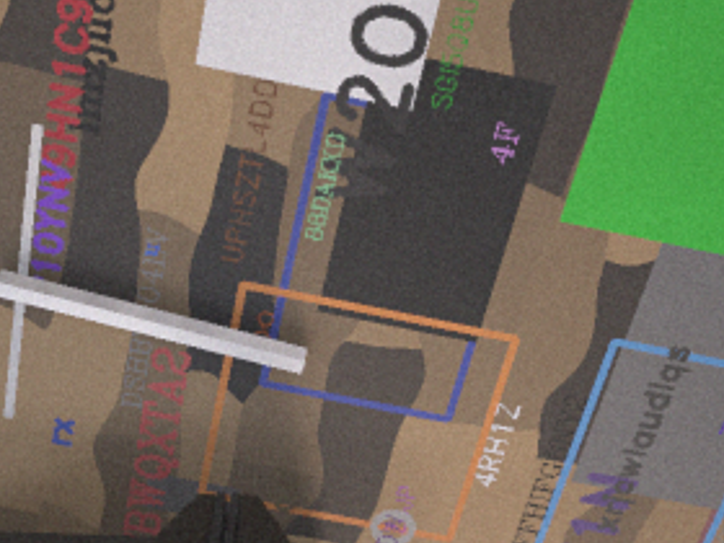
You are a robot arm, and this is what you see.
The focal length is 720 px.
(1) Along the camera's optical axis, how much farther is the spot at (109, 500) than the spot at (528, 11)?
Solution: The difference in camera distance, the spot at (109, 500) minus the spot at (528, 11), is 49 mm.
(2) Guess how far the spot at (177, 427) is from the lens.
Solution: Measured from the camera, the spot at (177, 427) is 205 mm away.
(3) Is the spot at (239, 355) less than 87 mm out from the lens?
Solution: No.
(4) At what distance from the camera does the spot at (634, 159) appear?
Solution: The camera depth at the spot at (634, 159) is 181 mm.
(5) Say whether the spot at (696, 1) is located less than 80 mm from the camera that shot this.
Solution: No.
